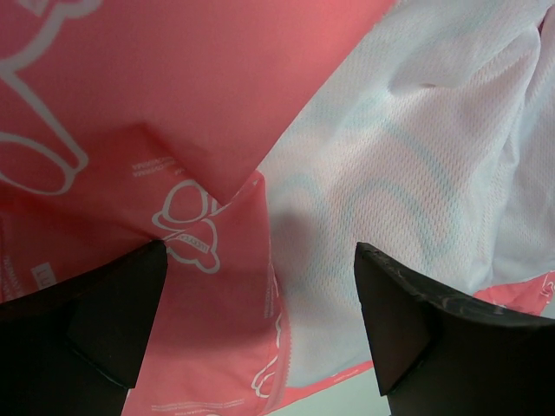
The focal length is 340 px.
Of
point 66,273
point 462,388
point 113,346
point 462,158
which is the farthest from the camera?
point 462,158

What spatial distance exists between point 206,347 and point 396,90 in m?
0.142

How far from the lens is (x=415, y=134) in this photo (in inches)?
5.96

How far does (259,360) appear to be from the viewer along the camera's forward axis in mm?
168

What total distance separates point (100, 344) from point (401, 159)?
0.440 feet

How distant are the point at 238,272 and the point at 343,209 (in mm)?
55

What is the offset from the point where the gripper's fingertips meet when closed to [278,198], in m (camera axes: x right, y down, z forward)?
(0.009, -0.022, 0.002)

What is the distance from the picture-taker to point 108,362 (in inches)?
3.86

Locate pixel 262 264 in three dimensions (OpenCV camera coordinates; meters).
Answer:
(-0.004, 0.024, 0.154)

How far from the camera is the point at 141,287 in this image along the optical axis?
0.122 metres

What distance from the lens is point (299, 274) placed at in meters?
0.163

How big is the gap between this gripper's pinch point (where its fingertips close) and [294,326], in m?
0.055

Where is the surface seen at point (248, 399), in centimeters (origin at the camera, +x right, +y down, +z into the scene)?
(-1.2, 9.8, 17.5)

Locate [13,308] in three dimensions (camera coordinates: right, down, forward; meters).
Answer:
(-0.057, 0.021, 0.074)

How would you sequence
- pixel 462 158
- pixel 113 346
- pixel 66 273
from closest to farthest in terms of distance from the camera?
1. pixel 113 346
2. pixel 66 273
3. pixel 462 158

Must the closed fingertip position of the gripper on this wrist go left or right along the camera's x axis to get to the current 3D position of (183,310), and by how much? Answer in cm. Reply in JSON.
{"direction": "left", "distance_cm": 3.4}

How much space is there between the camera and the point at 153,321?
147 millimetres

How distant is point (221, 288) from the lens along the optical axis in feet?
0.504

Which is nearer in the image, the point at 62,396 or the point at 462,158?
the point at 62,396

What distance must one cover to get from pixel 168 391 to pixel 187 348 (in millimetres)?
23

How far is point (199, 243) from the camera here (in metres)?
0.141

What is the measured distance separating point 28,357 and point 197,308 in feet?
0.293

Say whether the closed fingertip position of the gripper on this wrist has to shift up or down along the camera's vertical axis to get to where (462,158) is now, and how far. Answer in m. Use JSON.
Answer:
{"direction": "up", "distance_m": 0.041}

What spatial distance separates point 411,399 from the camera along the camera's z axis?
0.088 meters

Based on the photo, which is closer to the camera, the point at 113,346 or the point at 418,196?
the point at 113,346

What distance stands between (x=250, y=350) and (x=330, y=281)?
0.169 ft
